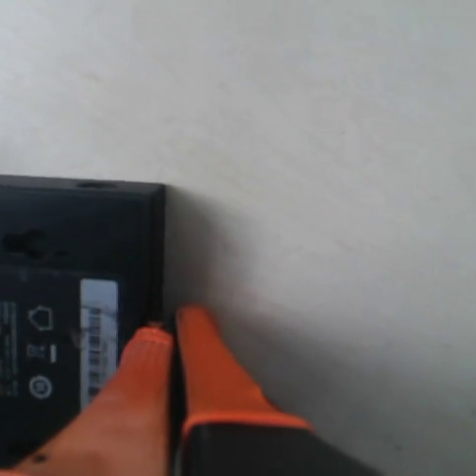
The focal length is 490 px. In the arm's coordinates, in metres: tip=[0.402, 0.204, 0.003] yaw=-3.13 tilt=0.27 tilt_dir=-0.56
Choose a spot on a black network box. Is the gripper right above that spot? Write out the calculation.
Black network box: at (52, 262)
Going straight down, the gripper lands at: (192, 322)
Error right in the image: about -0.028 m
Error up in the image: about 0.024 m
Image right, in the arm's axes = (cos(yaw), sin(yaw)) = (cos(-3.13), sin(-3.13)) = (-1.000, -0.012)
Image up, in the arm's axes = (-sin(yaw), cos(yaw)) = (0.012, -1.000)
Move = error right * image right + error up * image up = -0.028 * (-1.000, -0.012) + 0.024 * (0.012, -1.000) = (0.028, -0.024) m
Target = tip + move = (0.402, 0.204) + (0.028, -0.024) = (0.430, 0.180) m
Distance to move = sqrt(0.028^2 + (-0.024)^2) = 0.037 m
Lined up (within 0.02 m)? 0.037 >= 0.02, so no
